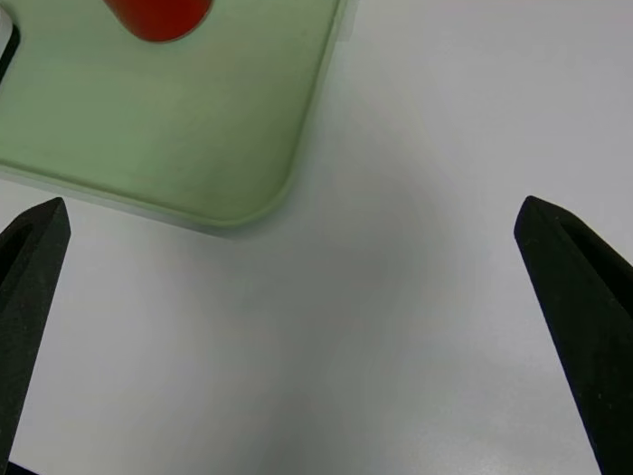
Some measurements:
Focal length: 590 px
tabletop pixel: (470, 94)
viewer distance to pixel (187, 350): 0.279 metres
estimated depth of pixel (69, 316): 0.291 metres
